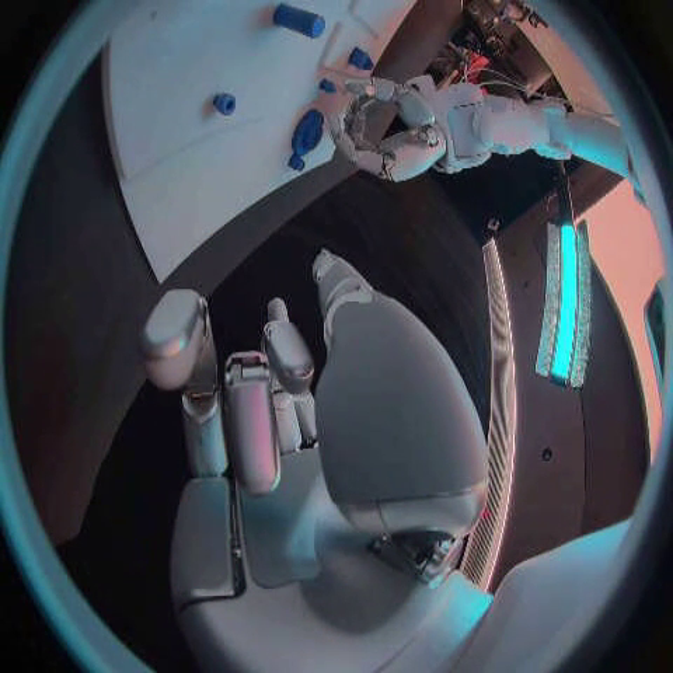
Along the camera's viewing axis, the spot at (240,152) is 0.152 m out.
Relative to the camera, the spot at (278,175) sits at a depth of 0.248 m.
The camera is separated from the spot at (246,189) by 0.206 m.
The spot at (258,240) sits 0.344 m from the camera.
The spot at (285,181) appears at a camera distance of 0.279 m.
